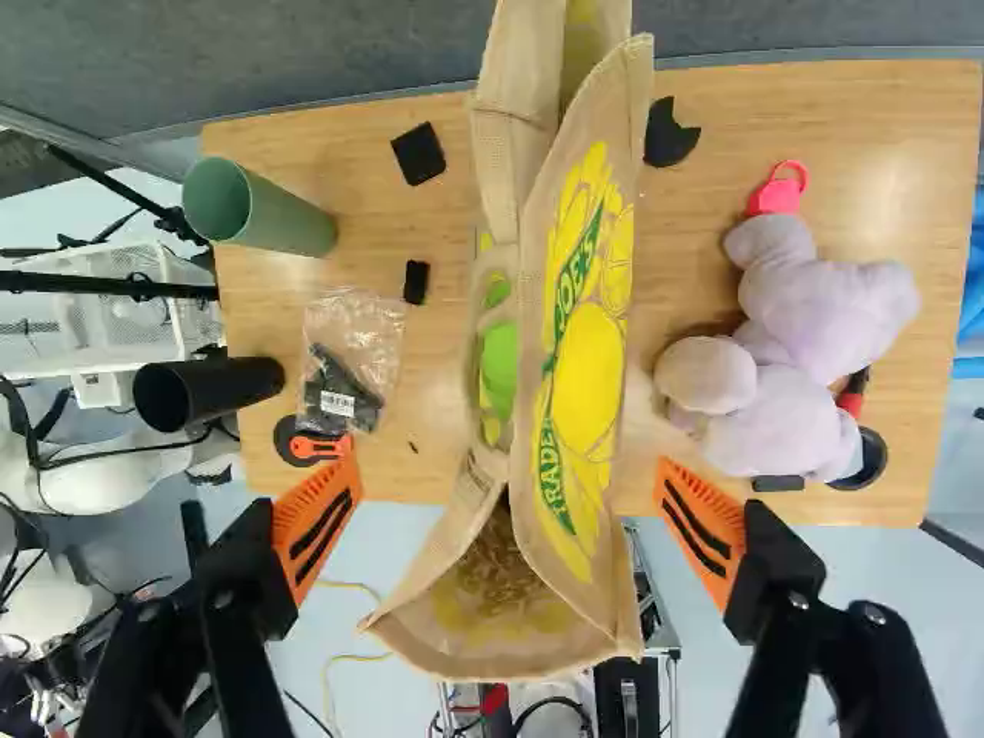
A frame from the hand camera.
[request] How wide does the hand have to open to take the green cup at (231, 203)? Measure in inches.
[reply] 2.9in
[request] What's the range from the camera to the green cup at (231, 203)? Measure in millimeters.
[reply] 422mm
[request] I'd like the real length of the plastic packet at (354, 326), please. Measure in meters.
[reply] 0.227m
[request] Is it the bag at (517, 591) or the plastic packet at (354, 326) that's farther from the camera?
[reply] the plastic packet
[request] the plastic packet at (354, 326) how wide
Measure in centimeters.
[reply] 15.1cm
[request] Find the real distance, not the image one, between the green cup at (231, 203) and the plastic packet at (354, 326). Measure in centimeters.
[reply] 20.1cm
